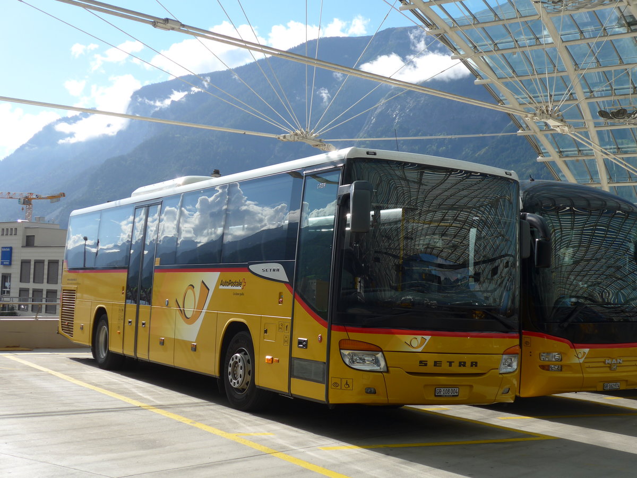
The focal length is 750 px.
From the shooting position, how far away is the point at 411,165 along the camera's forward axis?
8297mm

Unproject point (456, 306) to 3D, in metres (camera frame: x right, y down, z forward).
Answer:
(1.48, 0.73, 8.09)

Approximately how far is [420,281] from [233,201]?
3529mm

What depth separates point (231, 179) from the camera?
35.0ft

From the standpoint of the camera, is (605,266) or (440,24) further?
(440,24)

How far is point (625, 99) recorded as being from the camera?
32375 millimetres

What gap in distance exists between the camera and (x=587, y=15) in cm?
2686

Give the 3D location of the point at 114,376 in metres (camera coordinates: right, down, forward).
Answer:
(-3.65, 2.47, 13.48)

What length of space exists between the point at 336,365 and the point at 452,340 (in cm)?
129

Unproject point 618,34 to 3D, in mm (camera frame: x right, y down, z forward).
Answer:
(10856, -7413, 27266)

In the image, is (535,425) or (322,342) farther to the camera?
(535,425)

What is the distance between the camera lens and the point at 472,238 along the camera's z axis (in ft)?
27.3

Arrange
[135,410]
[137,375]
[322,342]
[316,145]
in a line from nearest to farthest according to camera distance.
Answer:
[322,342] < [135,410] < [137,375] < [316,145]

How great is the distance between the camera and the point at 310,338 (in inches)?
321

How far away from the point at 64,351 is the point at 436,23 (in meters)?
17.4

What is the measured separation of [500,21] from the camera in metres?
27.4

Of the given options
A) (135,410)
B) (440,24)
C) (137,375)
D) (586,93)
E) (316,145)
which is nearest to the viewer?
(135,410)

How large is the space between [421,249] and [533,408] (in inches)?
195

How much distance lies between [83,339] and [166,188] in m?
4.28

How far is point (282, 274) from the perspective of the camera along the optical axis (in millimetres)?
8883

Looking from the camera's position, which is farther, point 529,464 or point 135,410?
point 135,410

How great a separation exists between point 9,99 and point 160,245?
4.29 metres

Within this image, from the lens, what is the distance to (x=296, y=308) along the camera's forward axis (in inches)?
335
